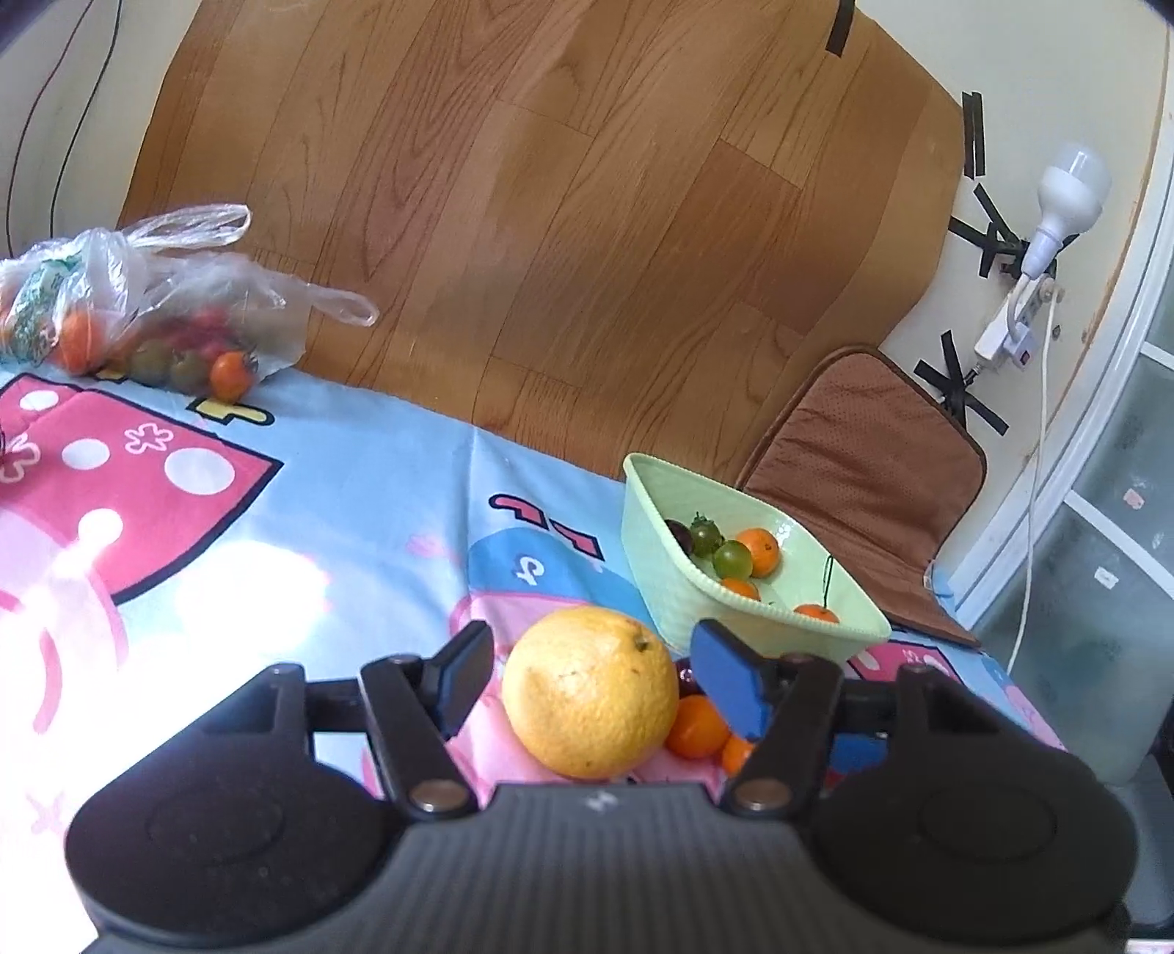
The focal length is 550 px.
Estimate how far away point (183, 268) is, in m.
0.254
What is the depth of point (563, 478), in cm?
43.4
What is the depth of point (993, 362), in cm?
51.8
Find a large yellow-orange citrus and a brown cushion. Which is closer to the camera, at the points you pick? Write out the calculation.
Large yellow-orange citrus: at (590, 691), depth ≈ 17.3 cm
Brown cushion: at (864, 477), depth ≈ 58.5 cm
Depths: 17.3 < 58.5
Closer: large yellow-orange citrus
